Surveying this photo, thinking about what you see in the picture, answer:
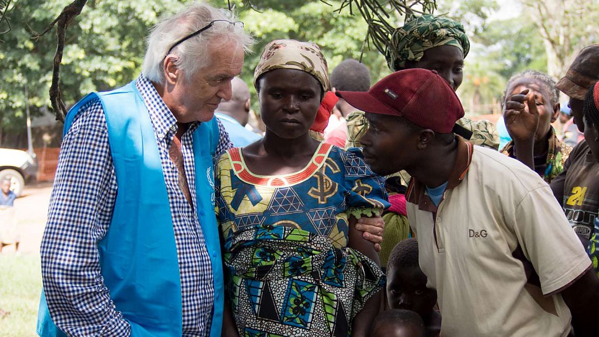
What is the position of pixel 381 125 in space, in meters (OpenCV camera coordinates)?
(0.31, -0.16, 2.32)

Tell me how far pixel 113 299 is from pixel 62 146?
59 centimetres

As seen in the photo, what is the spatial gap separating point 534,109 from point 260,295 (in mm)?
1729

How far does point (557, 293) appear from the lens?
2.15 metres

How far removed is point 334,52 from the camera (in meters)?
17.0

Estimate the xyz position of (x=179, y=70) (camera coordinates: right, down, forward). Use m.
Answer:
(-0.47, -0.39, 2.40)

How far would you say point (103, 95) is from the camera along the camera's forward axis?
2.28m

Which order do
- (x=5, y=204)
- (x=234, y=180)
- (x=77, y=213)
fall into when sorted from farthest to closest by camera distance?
(x=5, y=204) > (x=234, y=180) > (x=77, y=213)

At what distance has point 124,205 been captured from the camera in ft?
7.22

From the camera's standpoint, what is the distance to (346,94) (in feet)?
7.88

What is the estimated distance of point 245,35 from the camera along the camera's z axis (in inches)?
100

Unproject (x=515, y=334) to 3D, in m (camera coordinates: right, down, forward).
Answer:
(0.76, 0.58, 2.12)

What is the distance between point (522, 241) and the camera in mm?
2115

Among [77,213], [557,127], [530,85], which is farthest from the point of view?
[557,127]

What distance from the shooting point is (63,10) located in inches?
116

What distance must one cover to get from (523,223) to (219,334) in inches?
49.0

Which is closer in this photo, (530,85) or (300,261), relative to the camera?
(300,261)

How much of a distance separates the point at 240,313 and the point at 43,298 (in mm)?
758

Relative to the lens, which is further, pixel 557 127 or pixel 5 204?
pixel 557 127

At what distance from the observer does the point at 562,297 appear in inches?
85.1

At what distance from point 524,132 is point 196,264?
183cm

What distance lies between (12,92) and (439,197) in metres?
18.7

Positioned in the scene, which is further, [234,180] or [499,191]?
[234,180]
